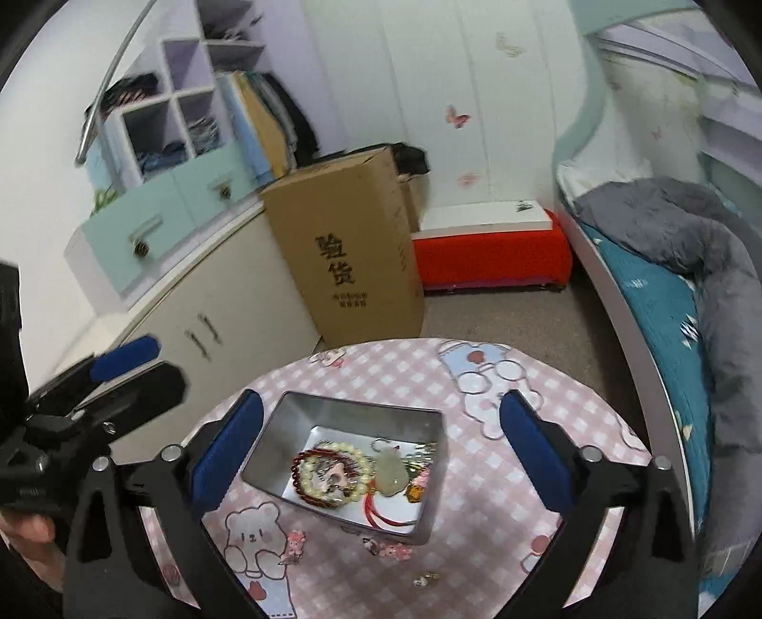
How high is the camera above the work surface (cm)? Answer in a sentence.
It's 25.0 cm up.

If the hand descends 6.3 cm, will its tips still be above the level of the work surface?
yes

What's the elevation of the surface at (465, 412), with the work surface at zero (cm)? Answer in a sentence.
Its height is 0.0 cm.

